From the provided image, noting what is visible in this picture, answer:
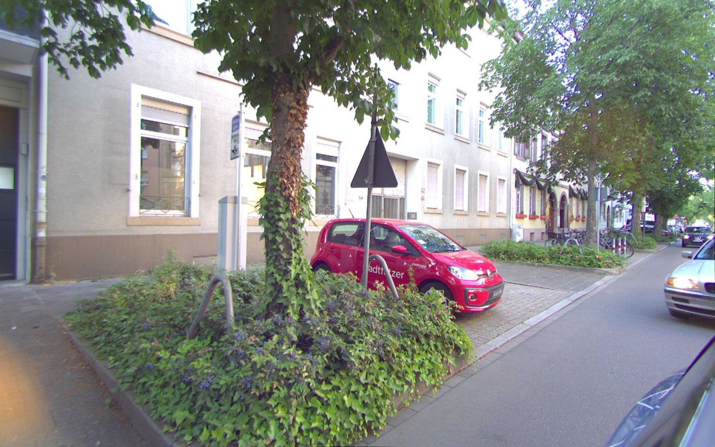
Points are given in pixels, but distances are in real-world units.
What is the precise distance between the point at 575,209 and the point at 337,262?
3346 cm

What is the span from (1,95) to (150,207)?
3011mm

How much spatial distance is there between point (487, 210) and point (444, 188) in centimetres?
451

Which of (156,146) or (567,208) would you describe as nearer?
(156,146)

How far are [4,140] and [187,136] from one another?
10.3 ft

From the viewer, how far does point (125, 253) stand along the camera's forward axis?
294 inches

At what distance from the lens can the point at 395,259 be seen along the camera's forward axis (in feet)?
19.6

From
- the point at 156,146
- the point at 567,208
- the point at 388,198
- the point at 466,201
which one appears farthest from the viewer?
the point at 567,208

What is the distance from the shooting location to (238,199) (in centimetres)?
3514

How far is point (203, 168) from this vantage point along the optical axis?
28.4ft

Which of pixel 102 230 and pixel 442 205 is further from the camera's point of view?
pixel 442 205

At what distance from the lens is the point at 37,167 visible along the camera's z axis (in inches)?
256

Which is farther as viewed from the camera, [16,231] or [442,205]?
[442,205]

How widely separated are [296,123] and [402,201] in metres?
12.3

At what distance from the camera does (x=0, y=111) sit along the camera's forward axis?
6635 millimetres

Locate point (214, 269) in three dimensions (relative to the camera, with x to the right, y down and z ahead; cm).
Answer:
(-218, 77, 584)

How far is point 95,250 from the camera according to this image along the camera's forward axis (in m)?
7.12

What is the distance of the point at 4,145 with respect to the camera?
6664 millimetres

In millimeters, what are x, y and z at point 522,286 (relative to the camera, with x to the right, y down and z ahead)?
(3861, 1476, 8424)

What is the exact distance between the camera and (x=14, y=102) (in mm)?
6633

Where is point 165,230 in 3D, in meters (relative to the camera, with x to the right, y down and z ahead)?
(-4.10, 0.22, 8.11)

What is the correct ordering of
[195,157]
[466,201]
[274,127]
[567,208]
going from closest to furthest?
[274,127] < [195,157] < [466,201] < [567,208]

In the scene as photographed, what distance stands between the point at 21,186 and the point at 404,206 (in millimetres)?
12239
